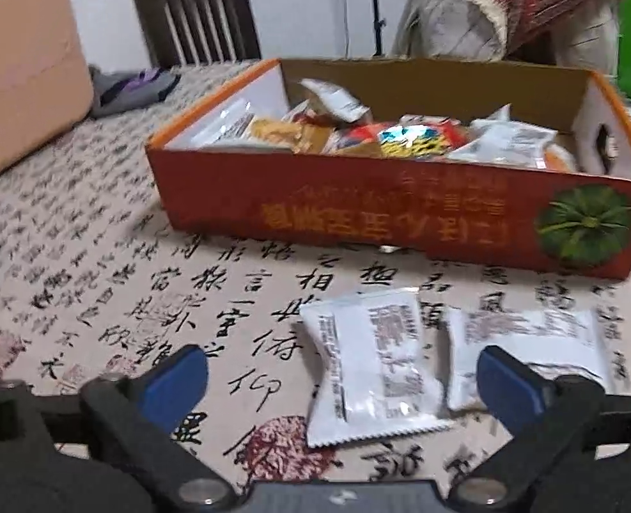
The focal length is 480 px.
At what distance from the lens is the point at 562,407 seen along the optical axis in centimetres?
7.5

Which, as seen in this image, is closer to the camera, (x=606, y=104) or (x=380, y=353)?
(x=380, y=353)

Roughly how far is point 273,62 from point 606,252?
0.369 m

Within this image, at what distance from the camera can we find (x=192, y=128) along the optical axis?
35.7cm

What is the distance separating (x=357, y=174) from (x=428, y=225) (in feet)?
0.168

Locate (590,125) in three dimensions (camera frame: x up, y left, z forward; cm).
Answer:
(11.3, -23.7, 35.2)

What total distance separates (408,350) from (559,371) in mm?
72

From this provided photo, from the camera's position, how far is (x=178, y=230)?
35.4 centimetres

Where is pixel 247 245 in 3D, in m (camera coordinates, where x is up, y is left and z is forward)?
(0.007, 0.047, 0.326)

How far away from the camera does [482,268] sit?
0.275 meters

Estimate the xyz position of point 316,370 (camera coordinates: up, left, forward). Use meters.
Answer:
(-0.057, 0.000, 0.233)

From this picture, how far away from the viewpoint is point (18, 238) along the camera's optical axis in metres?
0.383

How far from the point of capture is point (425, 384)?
0.694 feet

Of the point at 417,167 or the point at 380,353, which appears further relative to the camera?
the point at 417,167

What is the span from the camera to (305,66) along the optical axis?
46.8 cm

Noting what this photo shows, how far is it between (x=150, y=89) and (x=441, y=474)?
2.217 feet

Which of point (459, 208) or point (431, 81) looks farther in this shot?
point (431, 81)

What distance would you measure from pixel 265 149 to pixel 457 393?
0.593 feet

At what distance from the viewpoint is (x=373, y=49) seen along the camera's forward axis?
5.740 ft

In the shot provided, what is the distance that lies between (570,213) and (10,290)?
39.2 cm

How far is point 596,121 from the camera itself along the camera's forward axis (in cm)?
33.8

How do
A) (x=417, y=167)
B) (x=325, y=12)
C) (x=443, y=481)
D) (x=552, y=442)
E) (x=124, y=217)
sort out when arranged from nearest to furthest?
(x=552, y=442) → (x=443, y=481) → (x=417, y=167) → (x=124, y=217) → (x=325, y=12)

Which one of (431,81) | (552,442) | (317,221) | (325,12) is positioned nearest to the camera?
(552,442)
